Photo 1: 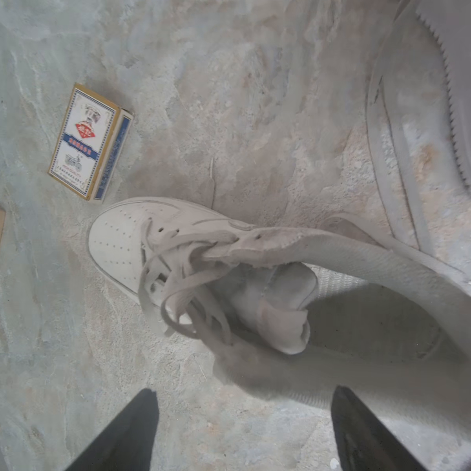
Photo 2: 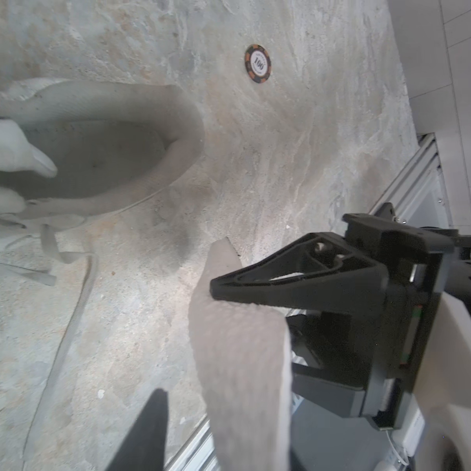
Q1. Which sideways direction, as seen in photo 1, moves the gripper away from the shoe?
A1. right

